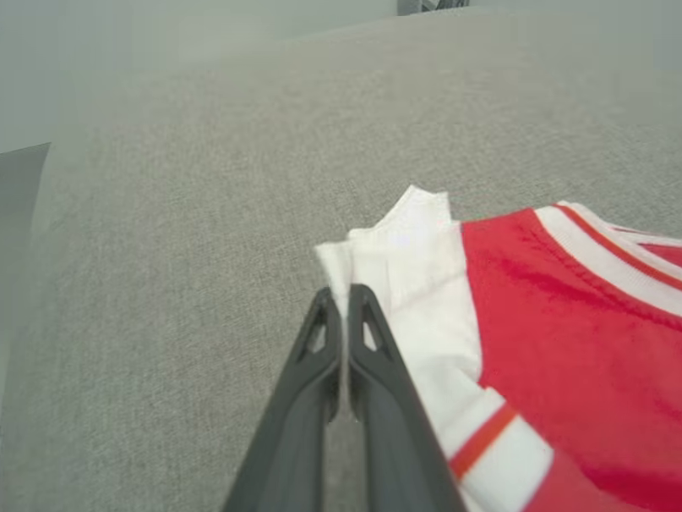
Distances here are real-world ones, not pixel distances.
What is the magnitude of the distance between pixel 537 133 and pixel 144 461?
10.37 inches

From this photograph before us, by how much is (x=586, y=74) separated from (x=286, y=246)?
258 millimetres

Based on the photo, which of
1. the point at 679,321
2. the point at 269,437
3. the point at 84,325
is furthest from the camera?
the point at 84,325

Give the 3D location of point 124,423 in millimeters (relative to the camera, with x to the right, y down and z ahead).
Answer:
(-86, 67, 161)

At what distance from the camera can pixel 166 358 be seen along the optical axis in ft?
0.58

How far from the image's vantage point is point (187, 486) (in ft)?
0.47

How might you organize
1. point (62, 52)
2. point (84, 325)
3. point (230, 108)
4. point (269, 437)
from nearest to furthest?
point (269, 437), point (84, 325), point (230, 108), point (62, 52)

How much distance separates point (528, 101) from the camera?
27.7cm

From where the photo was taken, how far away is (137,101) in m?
0.32

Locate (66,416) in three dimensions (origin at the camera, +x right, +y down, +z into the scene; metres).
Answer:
(-0.117, 0.068, 0.170)

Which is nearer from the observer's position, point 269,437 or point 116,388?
point 269,437

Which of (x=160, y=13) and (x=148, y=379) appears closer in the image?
(x=148, y=379)

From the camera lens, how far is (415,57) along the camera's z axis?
1.088ft

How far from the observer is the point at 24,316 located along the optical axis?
0.21m

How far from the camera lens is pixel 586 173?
0.740ft

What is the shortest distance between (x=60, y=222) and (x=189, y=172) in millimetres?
86

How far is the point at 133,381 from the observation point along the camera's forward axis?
0.17 meters

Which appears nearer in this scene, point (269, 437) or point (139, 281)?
point (269, 437)

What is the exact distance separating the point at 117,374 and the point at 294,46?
1.017 feet

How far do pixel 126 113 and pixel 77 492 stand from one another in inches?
10.52

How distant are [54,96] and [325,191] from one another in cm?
75.4

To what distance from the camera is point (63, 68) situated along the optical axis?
0.70 meters

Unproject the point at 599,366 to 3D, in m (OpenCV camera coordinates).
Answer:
(0.092, 0.039, 0.149)
